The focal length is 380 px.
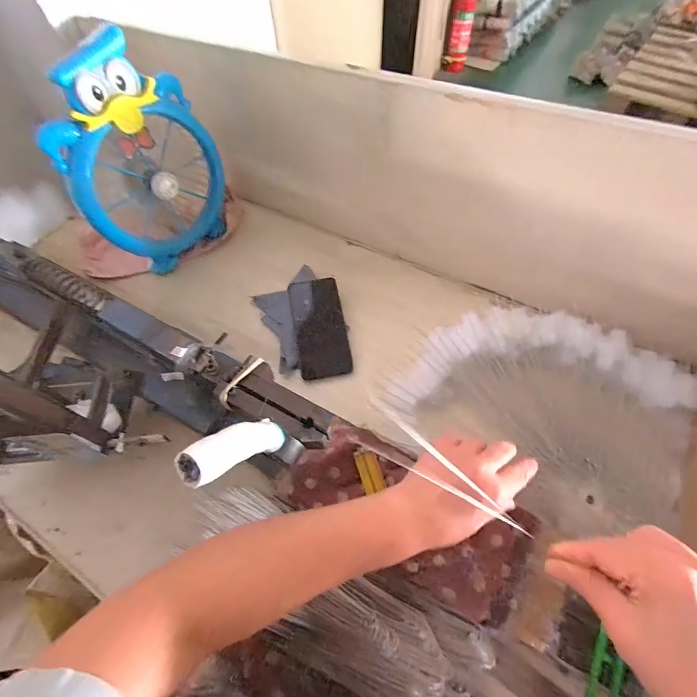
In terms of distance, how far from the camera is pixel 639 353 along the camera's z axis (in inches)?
19.61

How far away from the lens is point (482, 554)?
0.362m

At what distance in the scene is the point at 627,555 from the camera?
229 mm

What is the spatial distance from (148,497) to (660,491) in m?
0.625

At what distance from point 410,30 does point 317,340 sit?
6.676 feet

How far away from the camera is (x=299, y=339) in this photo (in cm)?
55.6

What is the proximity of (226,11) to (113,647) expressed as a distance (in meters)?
1.540

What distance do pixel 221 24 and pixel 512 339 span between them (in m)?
1.319

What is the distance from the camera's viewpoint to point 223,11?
1.140 meters

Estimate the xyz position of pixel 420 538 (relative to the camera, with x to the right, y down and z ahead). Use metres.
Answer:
(0.058, 0.154, 0.305)

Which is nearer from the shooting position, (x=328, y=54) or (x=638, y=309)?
(x=638, y=309)

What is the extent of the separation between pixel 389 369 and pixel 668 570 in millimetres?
358

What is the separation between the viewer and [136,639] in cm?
22.0

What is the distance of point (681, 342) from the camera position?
0.495m

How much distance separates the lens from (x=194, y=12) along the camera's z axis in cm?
105.2

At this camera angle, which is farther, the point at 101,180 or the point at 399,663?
the point at 101,180

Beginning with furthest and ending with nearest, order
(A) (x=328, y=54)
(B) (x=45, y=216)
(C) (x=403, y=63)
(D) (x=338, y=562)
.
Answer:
(C) (x=403, y=63) → (A) (x=328, y=54) → (B) (x=45, y=216) → (D) (x=338, y=562)

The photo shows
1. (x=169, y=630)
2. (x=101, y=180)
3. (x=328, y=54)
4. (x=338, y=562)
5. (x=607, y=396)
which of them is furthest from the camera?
(x=328, y=54)

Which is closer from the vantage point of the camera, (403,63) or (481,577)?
(481,577)

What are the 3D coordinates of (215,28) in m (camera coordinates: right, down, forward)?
(-0.401, -0.967, 1.135)

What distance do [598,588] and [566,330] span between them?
347 mm

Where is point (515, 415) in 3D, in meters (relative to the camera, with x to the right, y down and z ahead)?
(0.215, 0.086, 0.485)

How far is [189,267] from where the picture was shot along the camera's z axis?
680mm
